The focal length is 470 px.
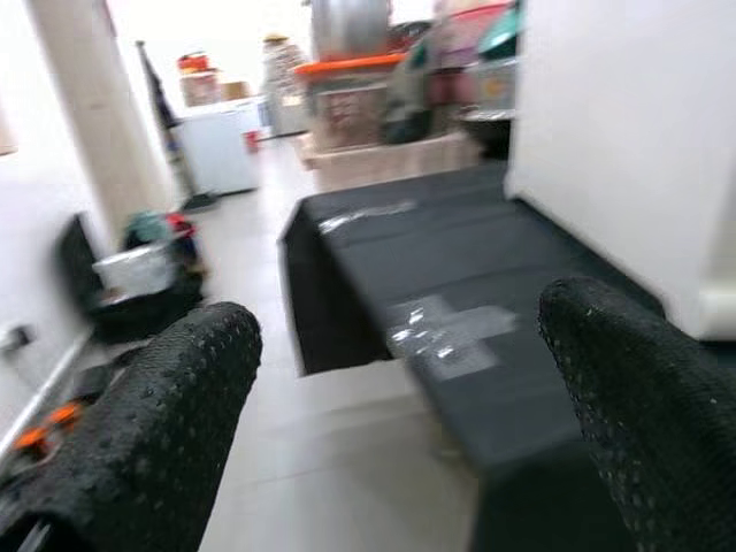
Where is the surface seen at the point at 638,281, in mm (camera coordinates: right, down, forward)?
(279, 8, 488)

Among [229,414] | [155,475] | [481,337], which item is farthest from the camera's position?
[481,337]

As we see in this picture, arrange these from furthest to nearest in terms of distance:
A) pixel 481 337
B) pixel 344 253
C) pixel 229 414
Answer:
pixel 344 253 → pixel 481 337 → pixel 229 414

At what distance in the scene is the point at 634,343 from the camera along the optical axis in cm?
7.3

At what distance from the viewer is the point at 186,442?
0.07 metres

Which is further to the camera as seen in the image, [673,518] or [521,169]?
[521,169]

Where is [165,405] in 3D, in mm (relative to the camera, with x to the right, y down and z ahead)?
(-29, 18, 64)

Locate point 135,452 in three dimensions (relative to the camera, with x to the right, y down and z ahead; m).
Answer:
(-0.030, 0.023, 0.059)

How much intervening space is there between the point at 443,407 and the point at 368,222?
1.557 ft

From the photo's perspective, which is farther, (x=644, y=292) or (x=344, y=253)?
(x=344, y=253)

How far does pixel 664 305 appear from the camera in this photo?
45.1 centimetres

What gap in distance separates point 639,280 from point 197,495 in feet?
1.69

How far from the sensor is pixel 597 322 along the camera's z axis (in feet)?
0.27

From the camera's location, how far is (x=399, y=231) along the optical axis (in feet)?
2.46

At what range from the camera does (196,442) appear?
0.229 feet

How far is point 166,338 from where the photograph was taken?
3.13 inches

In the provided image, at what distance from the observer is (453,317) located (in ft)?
1.61

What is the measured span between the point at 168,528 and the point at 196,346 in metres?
0.03

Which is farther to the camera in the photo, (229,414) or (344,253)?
(344,253)

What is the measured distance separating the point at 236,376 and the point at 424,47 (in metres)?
1.54

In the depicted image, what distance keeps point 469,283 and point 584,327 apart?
480mm

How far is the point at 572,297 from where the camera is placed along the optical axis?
0.299 feet
